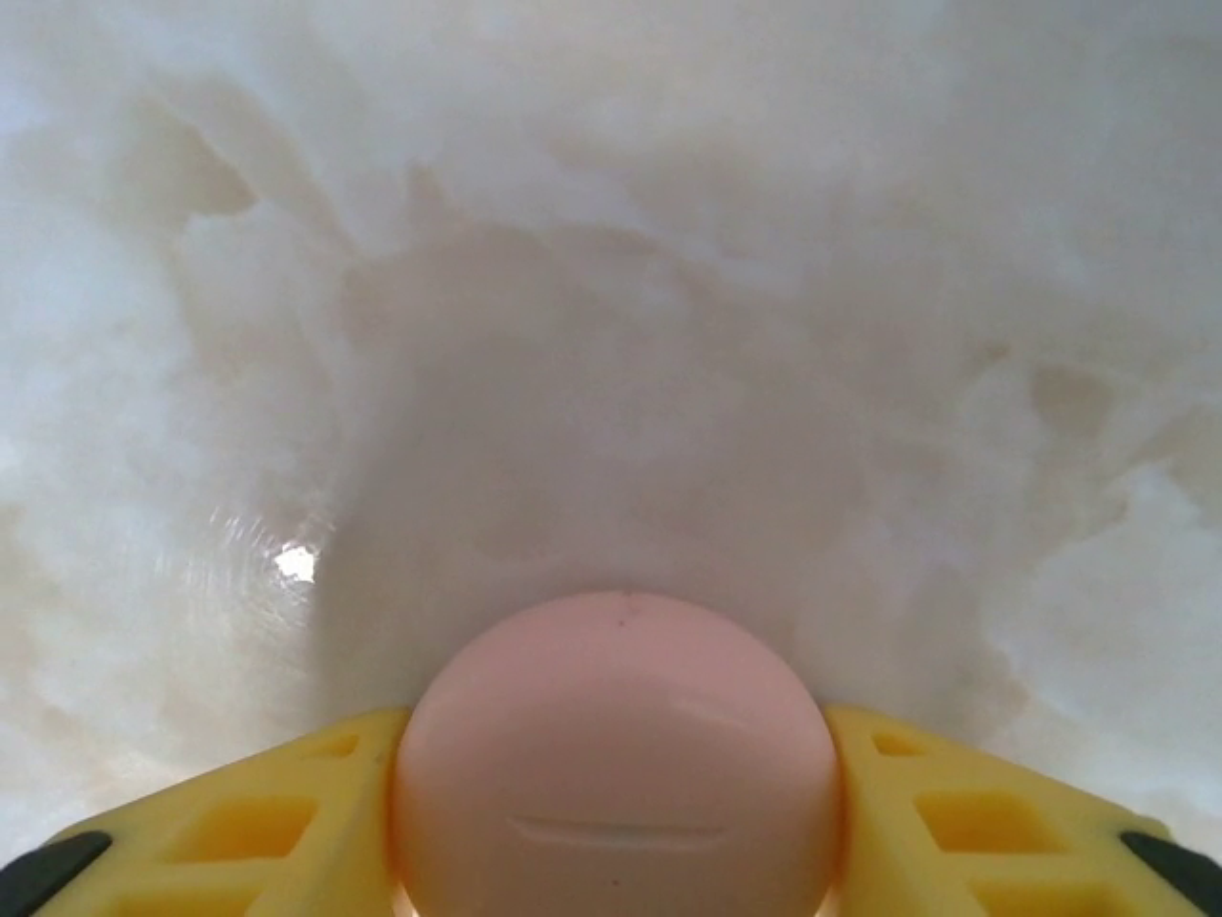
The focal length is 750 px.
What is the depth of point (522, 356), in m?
0.080
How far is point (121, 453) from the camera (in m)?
0.083
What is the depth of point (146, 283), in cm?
7.8
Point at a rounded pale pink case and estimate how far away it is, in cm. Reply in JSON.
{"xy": [617, 755], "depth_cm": 7.3}
